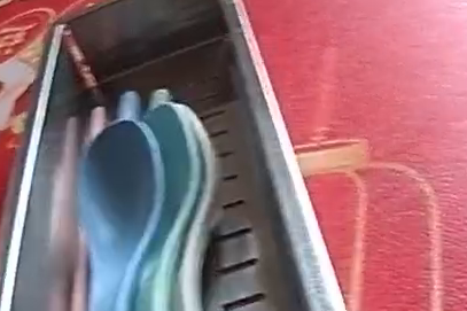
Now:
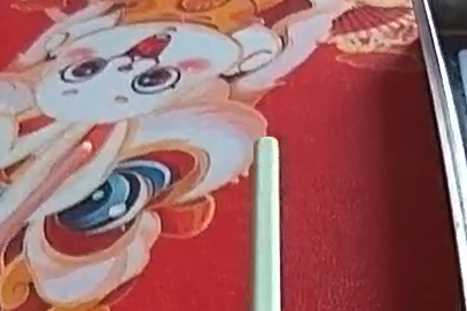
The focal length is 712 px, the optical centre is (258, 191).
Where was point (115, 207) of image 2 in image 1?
out of view
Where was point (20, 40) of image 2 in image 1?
out of view
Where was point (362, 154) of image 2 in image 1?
hidden
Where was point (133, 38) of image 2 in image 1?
out of view
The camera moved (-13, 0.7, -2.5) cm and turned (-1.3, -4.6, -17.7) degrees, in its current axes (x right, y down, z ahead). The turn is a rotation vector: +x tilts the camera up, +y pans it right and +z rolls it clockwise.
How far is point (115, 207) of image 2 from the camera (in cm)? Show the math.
Match in image 1: out of view, so can't triangulate
Depth by eye ≈ 30.5 cm
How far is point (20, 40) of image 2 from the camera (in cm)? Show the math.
Match in image 1: out of view, so can't triangulate
Depth by eye ≈ 46.2 cm
